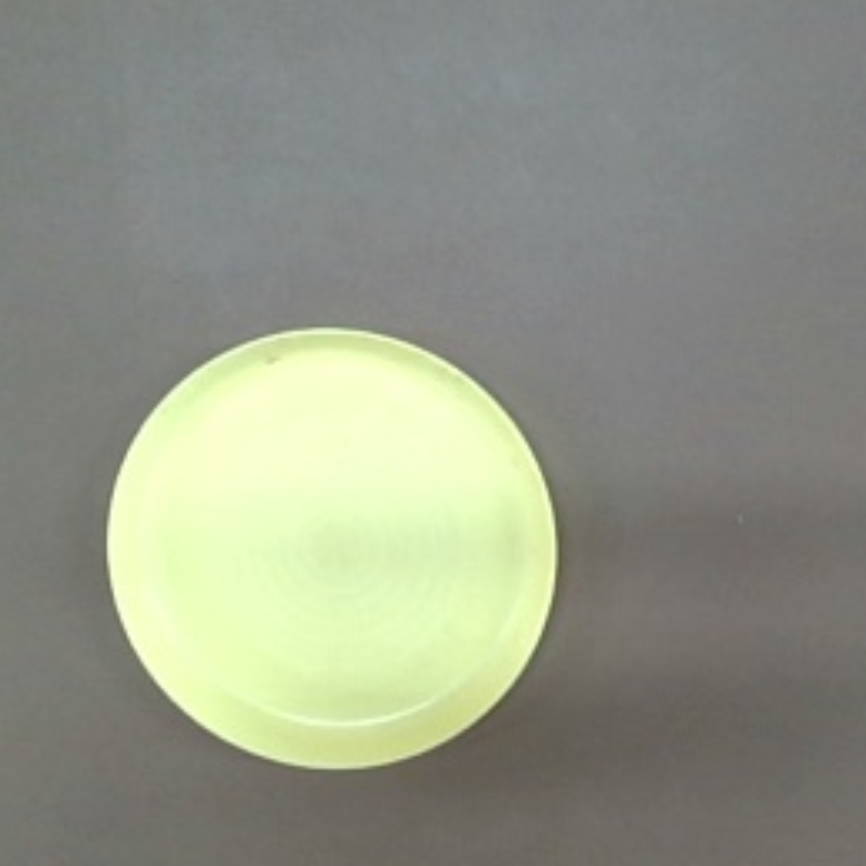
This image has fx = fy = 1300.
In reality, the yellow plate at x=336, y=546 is 19 centimetres wide.
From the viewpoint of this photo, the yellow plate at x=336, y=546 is 55 centimetres away.
